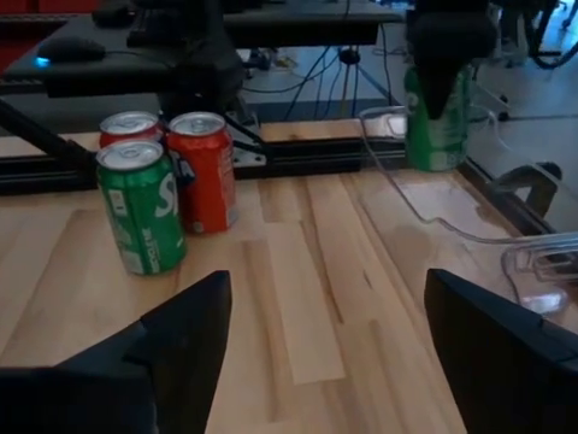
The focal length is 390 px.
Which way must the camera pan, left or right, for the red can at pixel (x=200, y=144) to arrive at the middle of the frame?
left

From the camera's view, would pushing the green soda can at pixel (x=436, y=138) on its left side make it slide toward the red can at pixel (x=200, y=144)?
no

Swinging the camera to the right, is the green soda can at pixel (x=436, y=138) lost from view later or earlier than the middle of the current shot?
later

